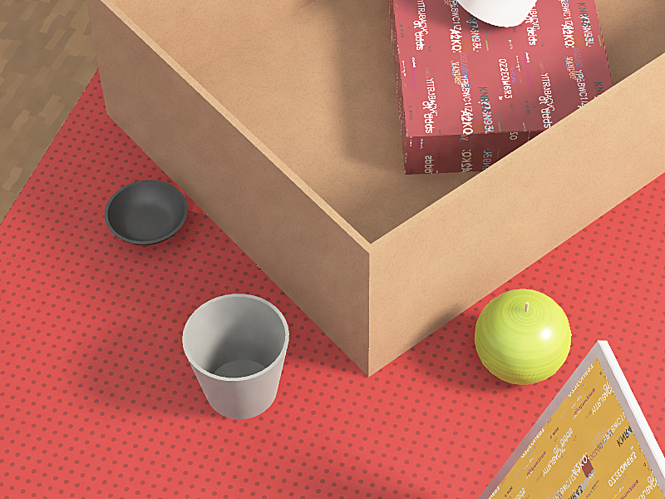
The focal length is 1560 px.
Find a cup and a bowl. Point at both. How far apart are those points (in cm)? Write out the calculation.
Cup: pixel (237, 351), depth ≈ 132.9 cm
Bowl: pixel (145, 212), depth ≈ 144.0 cm
Offset across the image ≈ 15.2 cm
Depth offset = 144.0 − 132.9 = 11.1 cm
Straight-line distance = √(offset across the image² + depth offset²) = √(15.2² + 11.1²) = 18.8 cm
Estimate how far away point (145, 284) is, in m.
1.39
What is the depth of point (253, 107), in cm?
152.3
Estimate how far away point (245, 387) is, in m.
1.25
